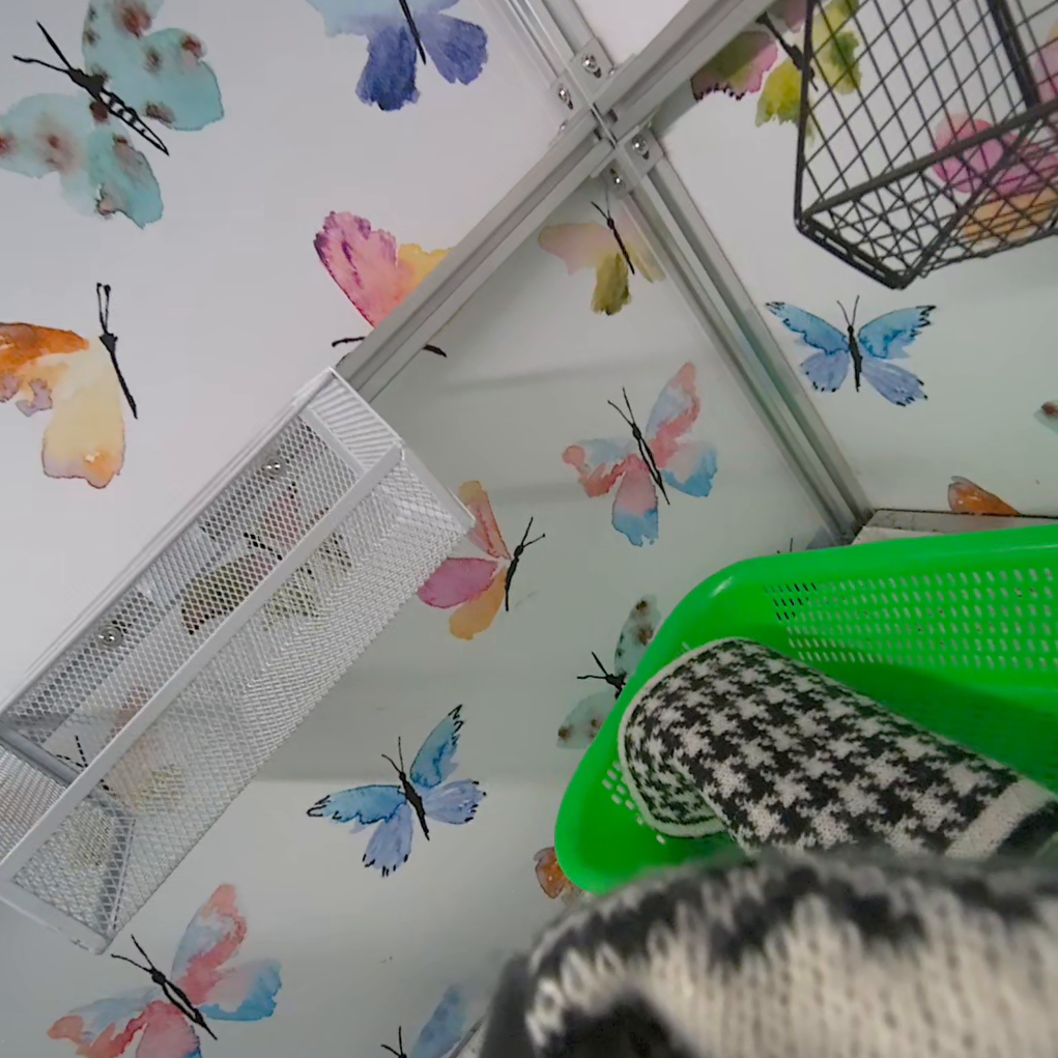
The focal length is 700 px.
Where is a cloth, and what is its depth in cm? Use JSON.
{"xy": [761, 752], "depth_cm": 39.3}
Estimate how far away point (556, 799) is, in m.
0.627
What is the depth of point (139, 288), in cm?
46.1
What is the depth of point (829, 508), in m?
0.675
